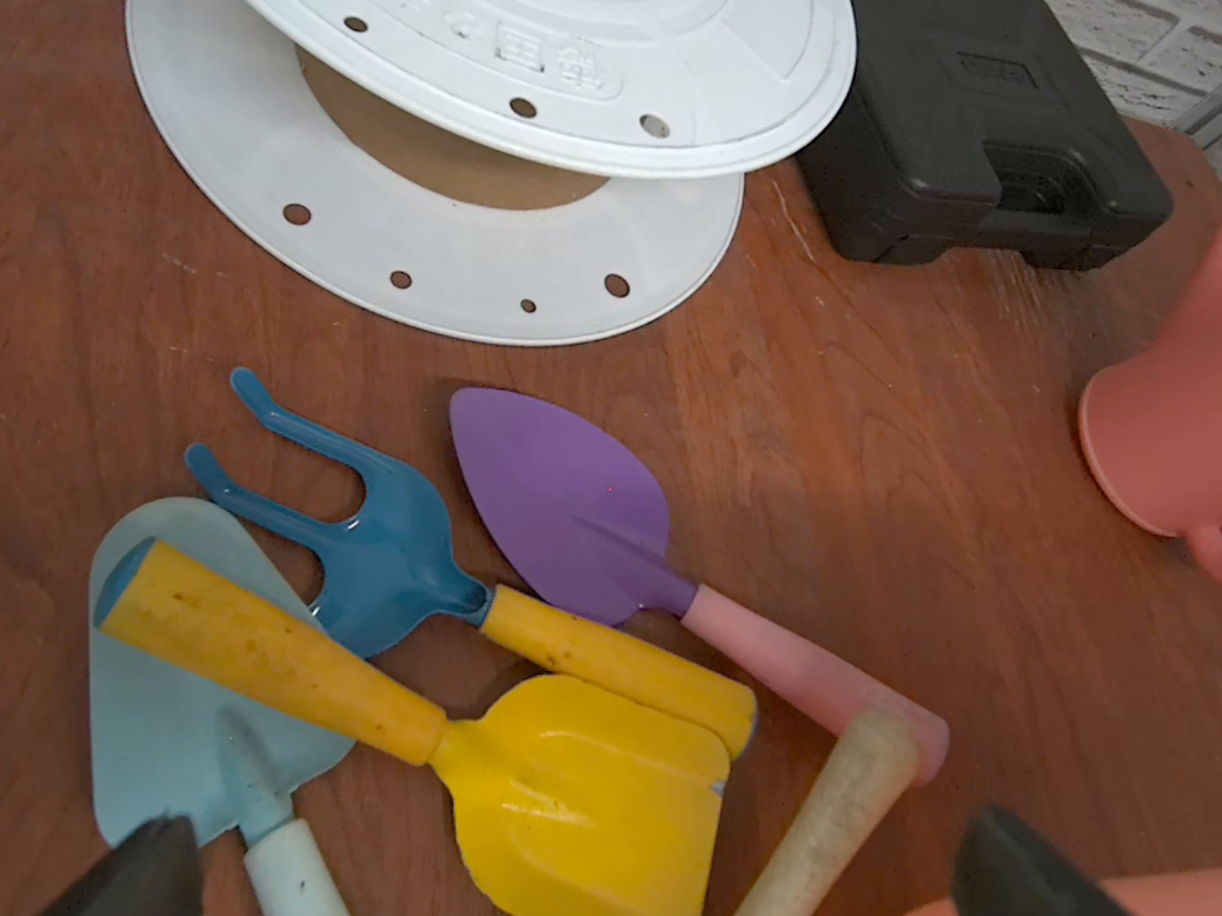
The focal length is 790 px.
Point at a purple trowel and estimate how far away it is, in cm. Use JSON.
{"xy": [571, 503], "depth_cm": 30.2}
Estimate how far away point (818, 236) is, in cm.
43.6
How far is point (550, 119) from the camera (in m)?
0.252
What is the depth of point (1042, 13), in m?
0.514
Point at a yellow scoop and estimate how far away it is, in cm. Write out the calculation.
Pixel: (588, 783)
Edge pixels: (98, 610), (709, 863)
Span in pixels = sqrt((709 - 98)^2 + (863 - 610)^2) = 661 px
True span: about 18.9 cm
Distance from the camera = focal length * true span / span in pixels = 790 * 18.9 / 661 = 22.6 cm
